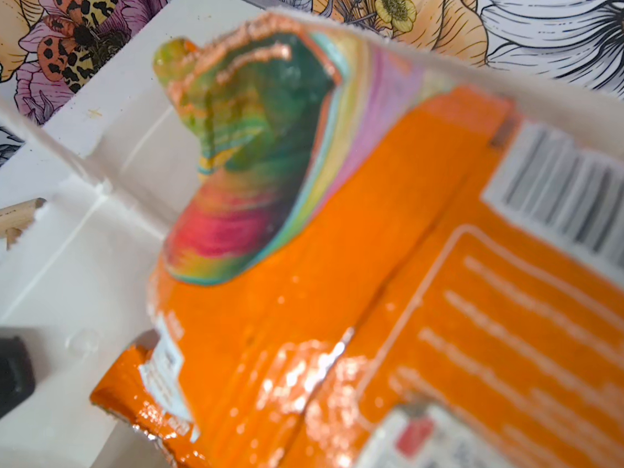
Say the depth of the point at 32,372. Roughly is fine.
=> 10 centimeters
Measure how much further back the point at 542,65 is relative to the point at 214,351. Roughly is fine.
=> 33 centimeters
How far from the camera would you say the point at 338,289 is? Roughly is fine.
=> 5 centimeters
